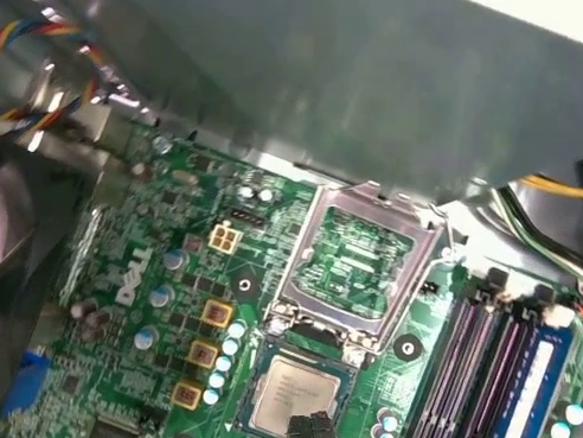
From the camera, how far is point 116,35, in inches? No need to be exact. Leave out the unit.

5

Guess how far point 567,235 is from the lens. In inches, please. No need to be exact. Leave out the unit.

8

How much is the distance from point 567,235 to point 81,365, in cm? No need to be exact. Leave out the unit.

22

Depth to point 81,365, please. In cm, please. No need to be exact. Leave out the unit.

20

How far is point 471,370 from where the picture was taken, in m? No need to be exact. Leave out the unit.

0.20

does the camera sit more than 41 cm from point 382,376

No

